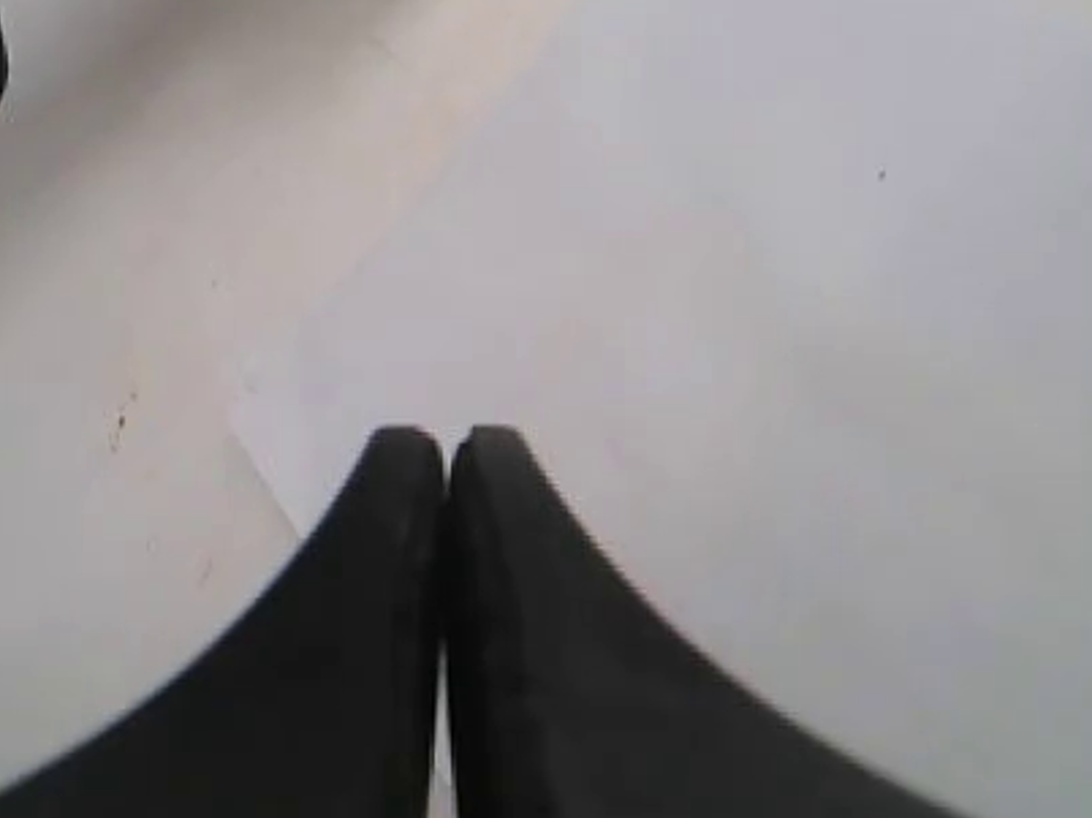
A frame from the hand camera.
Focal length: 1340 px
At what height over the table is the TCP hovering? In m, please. approximately 0.192 m
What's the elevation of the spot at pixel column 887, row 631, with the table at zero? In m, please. approximately 0.000 m
